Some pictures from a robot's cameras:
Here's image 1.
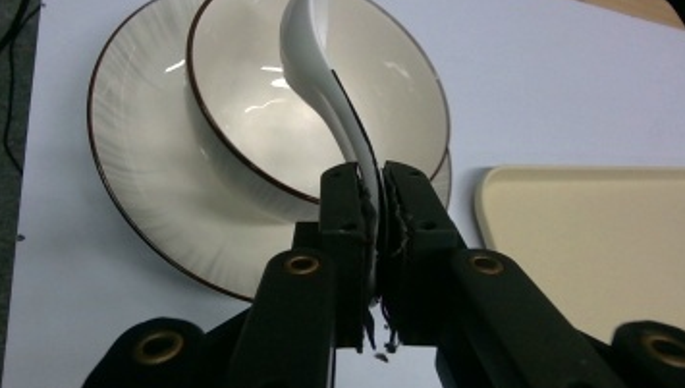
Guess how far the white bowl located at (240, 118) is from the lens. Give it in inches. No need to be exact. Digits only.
8
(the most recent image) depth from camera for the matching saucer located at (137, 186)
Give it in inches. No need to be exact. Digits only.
7
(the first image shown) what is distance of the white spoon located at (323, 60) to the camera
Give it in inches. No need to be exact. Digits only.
4
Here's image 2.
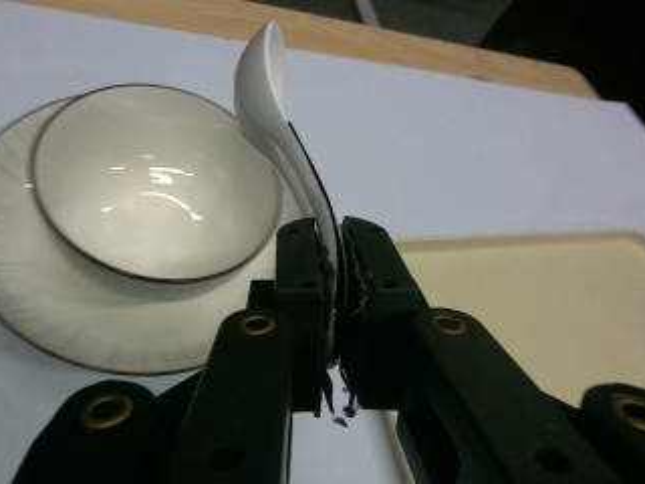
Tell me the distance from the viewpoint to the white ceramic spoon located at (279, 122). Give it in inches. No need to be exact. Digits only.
4
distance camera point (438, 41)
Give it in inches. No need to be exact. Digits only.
23
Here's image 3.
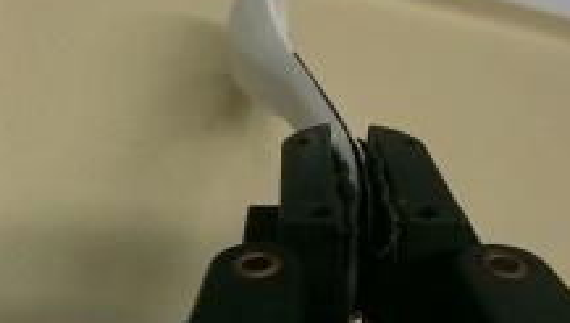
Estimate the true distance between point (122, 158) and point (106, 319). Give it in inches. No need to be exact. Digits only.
2
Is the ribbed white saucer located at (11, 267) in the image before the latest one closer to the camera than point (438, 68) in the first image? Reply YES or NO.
YES
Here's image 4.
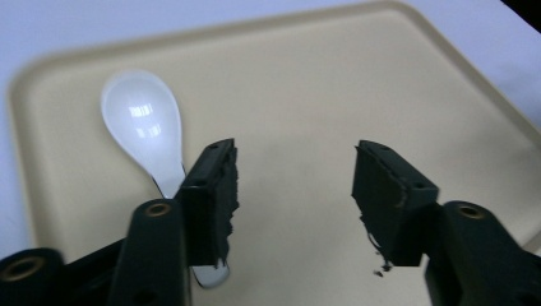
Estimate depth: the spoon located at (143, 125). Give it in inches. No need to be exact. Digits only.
7
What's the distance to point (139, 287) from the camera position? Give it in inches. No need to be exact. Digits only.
2
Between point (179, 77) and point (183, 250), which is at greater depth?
point (179, 77)
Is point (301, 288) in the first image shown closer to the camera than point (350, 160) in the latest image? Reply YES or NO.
YES
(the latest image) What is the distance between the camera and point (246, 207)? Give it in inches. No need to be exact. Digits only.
7
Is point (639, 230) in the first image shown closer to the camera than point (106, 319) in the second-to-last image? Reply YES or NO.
NO
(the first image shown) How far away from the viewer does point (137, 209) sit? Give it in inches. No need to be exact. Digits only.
6
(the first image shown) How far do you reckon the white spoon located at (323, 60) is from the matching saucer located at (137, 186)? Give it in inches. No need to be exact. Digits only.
4
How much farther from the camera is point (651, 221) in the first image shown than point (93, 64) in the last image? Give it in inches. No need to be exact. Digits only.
6
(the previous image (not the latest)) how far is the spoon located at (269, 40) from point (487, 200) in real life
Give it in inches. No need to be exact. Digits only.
5
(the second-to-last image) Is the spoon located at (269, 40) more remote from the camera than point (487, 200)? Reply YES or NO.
NO
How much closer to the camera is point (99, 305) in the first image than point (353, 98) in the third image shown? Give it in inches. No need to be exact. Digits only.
2
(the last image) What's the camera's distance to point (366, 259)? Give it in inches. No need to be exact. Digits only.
7
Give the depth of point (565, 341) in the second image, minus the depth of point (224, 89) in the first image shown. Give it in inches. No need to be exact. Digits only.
6
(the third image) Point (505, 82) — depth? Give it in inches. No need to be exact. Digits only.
11
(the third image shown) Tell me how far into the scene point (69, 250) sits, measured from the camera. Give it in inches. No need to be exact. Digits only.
6
